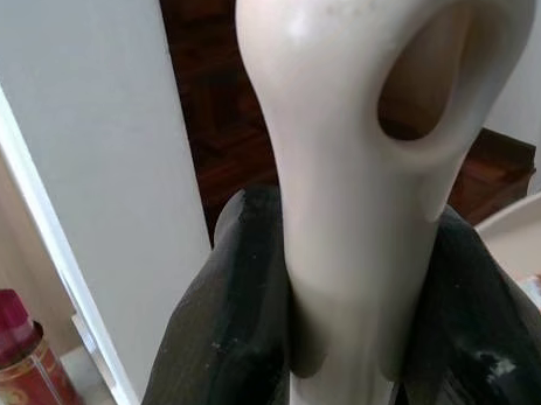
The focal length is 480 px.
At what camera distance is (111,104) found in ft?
1.47

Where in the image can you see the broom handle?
[379,131]

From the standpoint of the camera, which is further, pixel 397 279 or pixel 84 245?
pixel 84 245

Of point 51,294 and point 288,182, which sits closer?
point 288,182

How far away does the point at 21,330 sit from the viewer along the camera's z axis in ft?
2.74

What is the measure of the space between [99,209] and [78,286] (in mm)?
140

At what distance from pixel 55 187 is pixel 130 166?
7.0 centimetres

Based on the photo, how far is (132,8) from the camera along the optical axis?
420 millimetres

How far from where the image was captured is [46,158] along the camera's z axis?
17.24 inches

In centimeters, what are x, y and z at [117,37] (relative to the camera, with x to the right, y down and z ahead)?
(-13.5, -14.6, 42.4)

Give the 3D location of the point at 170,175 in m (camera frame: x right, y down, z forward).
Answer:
(-0.107, -0.029, 0.521)

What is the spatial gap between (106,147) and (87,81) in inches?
2.63

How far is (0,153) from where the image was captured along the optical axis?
33.99 inches

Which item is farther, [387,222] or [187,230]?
[187,230]

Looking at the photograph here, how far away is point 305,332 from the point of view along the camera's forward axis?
6.9cm

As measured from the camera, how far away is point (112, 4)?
0.41 meters

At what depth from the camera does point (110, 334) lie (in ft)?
1.89

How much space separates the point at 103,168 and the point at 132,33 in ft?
0.43
